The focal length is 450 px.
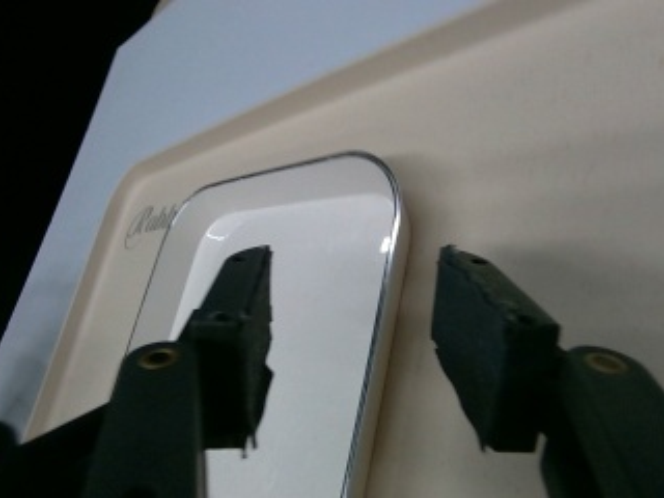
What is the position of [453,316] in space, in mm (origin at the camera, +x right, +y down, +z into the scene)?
(24, 14, 92)

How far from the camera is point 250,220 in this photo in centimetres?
22.5

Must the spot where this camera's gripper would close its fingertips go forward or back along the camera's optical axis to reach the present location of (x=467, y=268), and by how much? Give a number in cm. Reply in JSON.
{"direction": "back", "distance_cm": 2.4}

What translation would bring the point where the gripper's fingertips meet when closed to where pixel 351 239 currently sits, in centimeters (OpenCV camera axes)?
(0.4, -1.0, 6.1)

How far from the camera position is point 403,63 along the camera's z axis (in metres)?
0.183

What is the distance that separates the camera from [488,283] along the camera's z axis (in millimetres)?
84

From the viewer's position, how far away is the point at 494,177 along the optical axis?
14.3cm

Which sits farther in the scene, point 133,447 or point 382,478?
point 382,478

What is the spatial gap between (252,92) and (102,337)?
0.190m

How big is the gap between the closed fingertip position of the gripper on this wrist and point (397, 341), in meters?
0.044

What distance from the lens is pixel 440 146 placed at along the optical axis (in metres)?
0.161

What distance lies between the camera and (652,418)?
5.9 centimetres

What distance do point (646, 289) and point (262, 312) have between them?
0.088 metres

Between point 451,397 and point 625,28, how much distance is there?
0.116 metres

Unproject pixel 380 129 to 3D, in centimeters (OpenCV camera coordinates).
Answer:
(2.0, -4.8, 18.4)

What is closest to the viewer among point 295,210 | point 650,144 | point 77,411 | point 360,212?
point 650,144

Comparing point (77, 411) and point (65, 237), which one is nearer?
point (77, 411)

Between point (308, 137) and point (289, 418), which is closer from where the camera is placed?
point (289, 418)

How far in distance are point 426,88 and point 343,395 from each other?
11.8cm

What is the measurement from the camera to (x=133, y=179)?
347 mm

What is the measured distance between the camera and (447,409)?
127 millimetres

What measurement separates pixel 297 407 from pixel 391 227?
7.3 centimetres

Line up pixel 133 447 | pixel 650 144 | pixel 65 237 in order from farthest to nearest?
pixel 65 237
pixel 650 144
pixel 133 447

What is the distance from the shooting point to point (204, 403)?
74 millimetres

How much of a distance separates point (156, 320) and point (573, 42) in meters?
0.224

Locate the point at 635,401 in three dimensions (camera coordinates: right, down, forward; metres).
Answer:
(0.040, 0.020, 0.062)

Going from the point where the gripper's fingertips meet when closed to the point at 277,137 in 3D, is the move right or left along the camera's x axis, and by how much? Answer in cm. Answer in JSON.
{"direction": "left", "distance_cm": 3.2}
